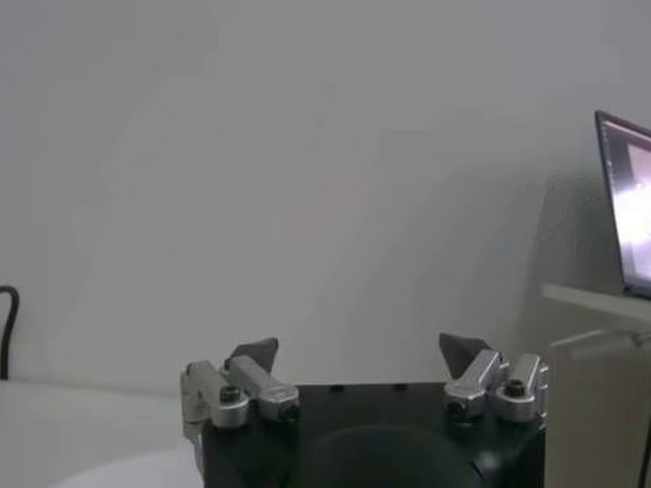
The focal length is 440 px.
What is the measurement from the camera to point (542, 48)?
604 mm

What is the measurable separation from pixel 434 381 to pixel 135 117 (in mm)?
505

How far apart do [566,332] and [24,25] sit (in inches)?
31.13

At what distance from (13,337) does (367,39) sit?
538 millimetres

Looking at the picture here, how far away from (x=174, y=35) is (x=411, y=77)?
0.950ft

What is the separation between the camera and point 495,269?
613mm

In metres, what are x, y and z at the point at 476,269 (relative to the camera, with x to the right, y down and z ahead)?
(0.215, 0.037, 0.607)

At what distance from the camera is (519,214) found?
24.27 inches

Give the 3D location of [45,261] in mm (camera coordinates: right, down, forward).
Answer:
(-310, 20, 499)

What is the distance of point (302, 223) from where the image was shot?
0.553 meters

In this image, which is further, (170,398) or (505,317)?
(505,317)

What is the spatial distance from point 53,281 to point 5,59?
0.239 meters

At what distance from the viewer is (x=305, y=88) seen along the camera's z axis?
1.773 feet

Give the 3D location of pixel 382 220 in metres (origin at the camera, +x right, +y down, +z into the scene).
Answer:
(0.076, -0.030, 0.575)

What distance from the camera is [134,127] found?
19.94 inches

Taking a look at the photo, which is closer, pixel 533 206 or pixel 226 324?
pixel 226 324

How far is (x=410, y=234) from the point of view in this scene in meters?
0.584

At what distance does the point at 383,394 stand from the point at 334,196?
0.415 meters

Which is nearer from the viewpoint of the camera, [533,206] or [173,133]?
[173,133]

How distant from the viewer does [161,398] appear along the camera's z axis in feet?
1.705

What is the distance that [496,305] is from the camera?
0.616 metres
